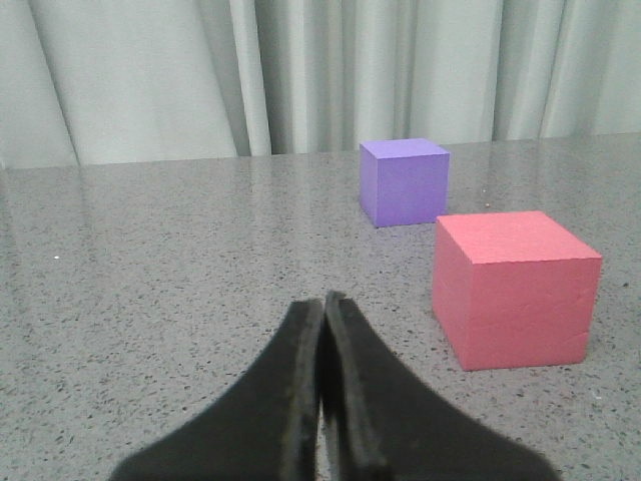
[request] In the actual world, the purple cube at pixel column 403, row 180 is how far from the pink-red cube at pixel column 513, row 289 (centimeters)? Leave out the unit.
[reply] 18.5
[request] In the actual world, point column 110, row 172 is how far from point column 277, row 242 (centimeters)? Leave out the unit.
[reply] 30.1
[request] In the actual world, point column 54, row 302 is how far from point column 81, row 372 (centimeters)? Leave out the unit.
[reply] 8.5
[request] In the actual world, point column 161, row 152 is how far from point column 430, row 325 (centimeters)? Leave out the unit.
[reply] 46.8
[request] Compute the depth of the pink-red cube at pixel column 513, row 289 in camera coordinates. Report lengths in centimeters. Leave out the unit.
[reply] 22.6
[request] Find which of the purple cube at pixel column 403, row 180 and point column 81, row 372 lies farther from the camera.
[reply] purple cube at pixel column 403, row 180
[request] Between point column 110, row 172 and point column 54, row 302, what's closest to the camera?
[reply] point column 54, row 302
